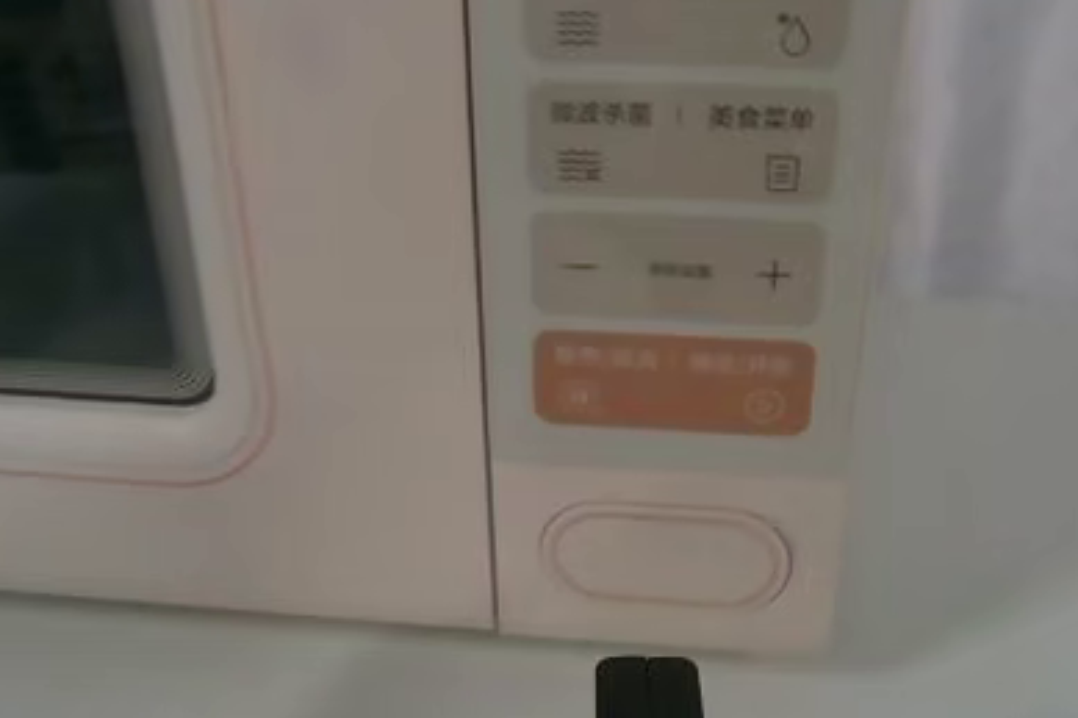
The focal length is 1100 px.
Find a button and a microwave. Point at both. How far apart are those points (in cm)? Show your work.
Button: pixel (622, 553), depth: about 25.3 cm
Microwave: pixel (300, 81), depth: about 21.0 cm
Offset across the image: about 11.8 cm
Depth offset = 25.3 - 21.0 = 4.3 cm
Straight-line distance = sqrt(offset across the image^2 + depth offset^2) = sqrt(11.8^2 + 4.3^2) = 12.6 cm
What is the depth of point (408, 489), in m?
0.252
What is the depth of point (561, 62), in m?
0.202
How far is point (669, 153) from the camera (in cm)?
20.8
